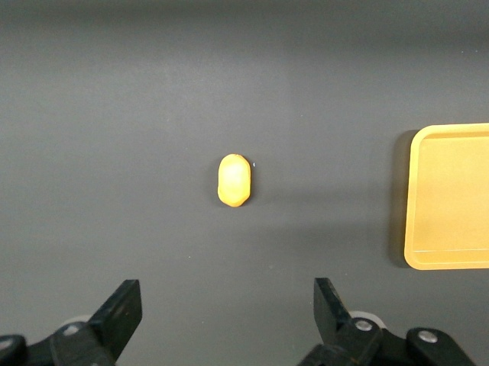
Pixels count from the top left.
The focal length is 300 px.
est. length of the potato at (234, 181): 9.2 centimetres.
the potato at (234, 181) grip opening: 6.0 centimetres.
